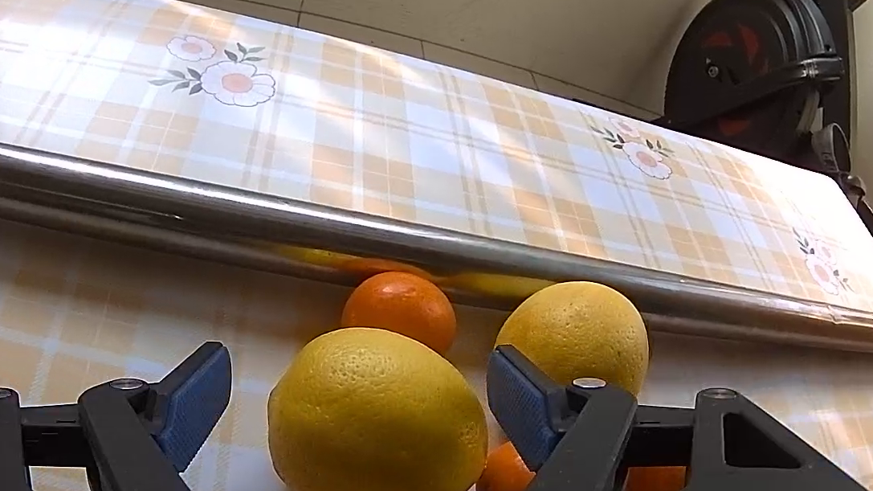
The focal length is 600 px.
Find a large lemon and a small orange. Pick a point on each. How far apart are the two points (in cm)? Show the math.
Large lemon: pixel (377, 422), depth ≈ 14.4 cm
Small orange: pixel (398, 311), depth ≈ 19.4 cm
Difference across the image ≈ 2.2 cm
Depth difference = 19.4 - 14.4 = 5.0 cm
Distance = sqrt(difference across the image^2 + depth difference^2) = sqrt(2.2^2 + 5.0^2) = 5.5 cm
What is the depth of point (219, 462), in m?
0.173
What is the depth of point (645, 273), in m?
0.244
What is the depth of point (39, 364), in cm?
17.5
